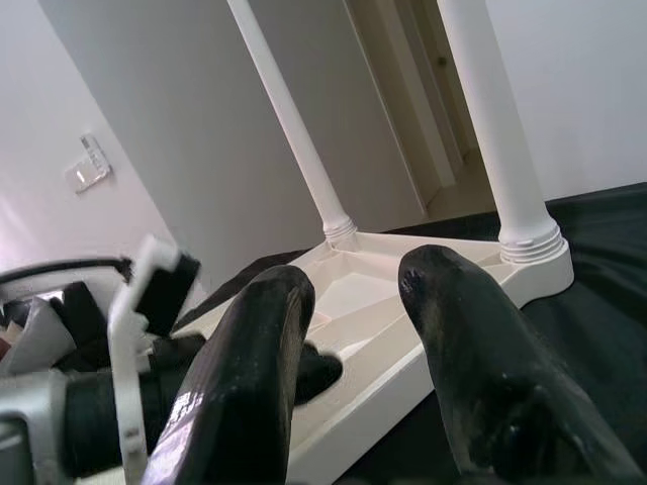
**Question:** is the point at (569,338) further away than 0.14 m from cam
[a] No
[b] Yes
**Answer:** b

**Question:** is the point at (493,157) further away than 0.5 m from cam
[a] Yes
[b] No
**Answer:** b

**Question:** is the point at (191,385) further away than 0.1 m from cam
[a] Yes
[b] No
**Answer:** b

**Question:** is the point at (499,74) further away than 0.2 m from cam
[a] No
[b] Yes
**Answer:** b

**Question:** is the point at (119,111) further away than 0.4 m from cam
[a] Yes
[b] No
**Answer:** a

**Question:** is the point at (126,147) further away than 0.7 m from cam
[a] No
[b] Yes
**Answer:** b

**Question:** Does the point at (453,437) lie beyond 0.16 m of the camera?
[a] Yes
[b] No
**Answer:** b

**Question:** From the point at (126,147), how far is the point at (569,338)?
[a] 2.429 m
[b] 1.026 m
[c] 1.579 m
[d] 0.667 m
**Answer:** b

